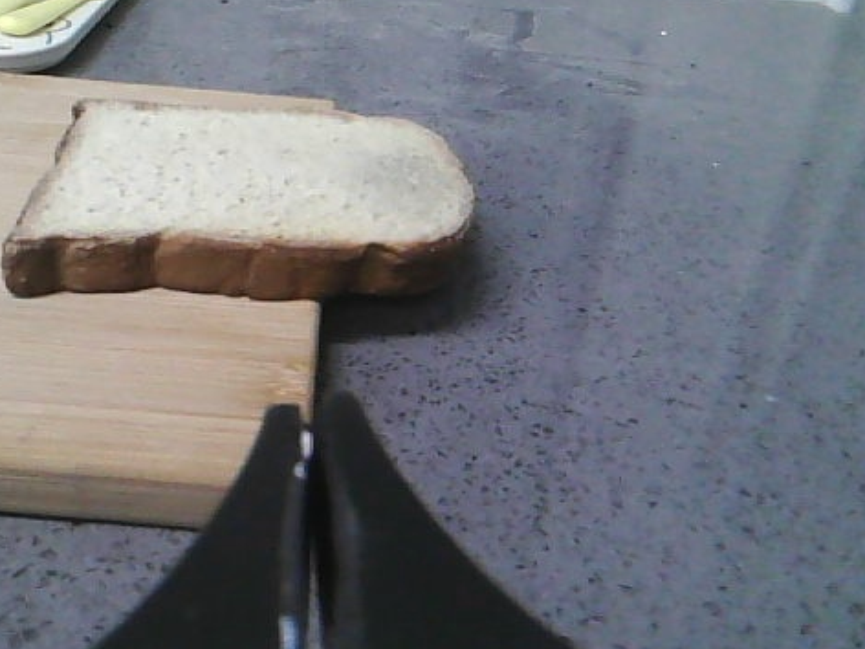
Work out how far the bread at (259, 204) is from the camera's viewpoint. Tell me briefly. Maybe 27.3 cm.
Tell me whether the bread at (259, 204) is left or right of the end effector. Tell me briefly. Left, that's it.
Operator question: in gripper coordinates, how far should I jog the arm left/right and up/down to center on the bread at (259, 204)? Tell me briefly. You'd move 1.8 cm left and 2.0 cm down.
